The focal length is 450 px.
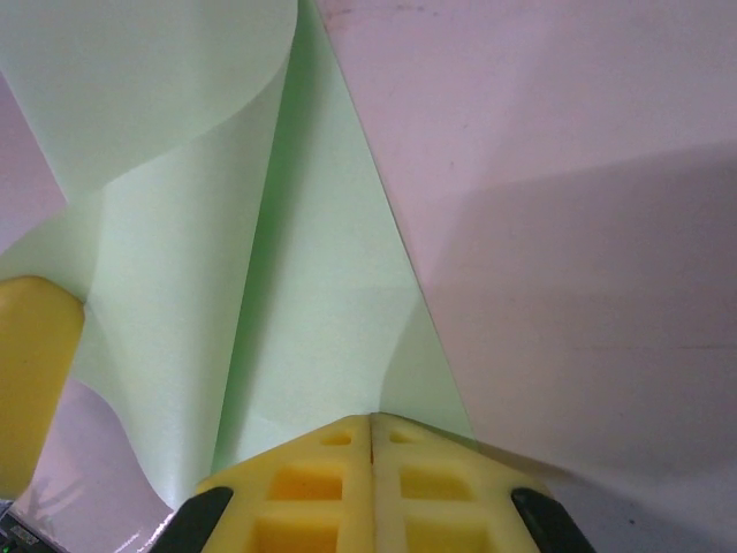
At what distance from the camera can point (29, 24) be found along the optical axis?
0.357ft

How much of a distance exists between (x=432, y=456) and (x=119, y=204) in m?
0.073

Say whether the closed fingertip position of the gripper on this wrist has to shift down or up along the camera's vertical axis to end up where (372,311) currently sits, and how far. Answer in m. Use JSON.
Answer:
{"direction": "up", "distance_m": 0.027}

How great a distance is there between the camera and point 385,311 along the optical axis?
0.080 metres

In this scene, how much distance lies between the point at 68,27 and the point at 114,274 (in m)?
0.058

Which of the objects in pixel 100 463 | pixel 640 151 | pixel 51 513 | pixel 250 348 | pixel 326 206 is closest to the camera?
pixel 640 151

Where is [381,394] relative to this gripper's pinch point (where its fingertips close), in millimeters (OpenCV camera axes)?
(2, -11, -6)

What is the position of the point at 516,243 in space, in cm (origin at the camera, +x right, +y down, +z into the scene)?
(2.1, -0.5, 6.3)

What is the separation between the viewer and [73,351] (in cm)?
9.5

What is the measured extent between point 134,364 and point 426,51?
99 millimetres

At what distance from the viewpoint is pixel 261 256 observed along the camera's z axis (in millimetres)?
93

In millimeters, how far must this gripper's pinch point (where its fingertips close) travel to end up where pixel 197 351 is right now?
45

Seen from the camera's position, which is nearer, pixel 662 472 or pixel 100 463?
pixel 662 472

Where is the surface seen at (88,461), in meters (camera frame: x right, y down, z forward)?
(-0.132, 0.088, 0.213)

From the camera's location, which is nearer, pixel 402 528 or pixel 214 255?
pixel 402 528

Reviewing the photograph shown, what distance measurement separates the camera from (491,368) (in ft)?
0.238

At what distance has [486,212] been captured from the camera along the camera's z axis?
0.064m

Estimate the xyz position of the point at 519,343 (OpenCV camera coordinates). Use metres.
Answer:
(0.023, 0.010, 0.068)

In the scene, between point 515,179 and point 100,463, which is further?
point 100,463

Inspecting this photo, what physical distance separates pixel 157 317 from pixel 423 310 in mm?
61

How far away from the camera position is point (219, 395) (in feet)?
0.382

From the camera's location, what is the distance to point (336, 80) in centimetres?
6.9

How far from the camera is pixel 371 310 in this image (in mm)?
82

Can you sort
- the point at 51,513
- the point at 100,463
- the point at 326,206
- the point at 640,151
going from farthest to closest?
the point at 51,513
the point at 100,463
the point at 326,206
the point at 640,151

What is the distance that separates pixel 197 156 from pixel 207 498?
0.054 m

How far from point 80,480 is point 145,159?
21.1 cm

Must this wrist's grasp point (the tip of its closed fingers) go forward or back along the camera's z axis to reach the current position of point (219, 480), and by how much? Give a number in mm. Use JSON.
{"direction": "back", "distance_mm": 28}
